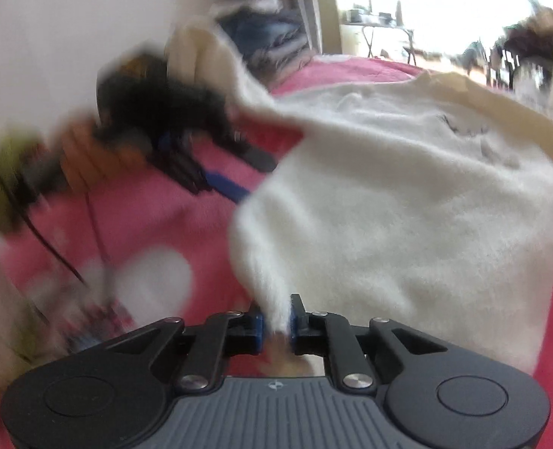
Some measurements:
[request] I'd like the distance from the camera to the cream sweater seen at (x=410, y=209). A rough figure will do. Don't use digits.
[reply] twenty-three centimetres
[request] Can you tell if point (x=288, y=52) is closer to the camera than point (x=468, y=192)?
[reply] no
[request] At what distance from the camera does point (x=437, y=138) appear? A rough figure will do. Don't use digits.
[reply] thirty-one centimetres
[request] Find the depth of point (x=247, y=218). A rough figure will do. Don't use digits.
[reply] twenty-one centimetres
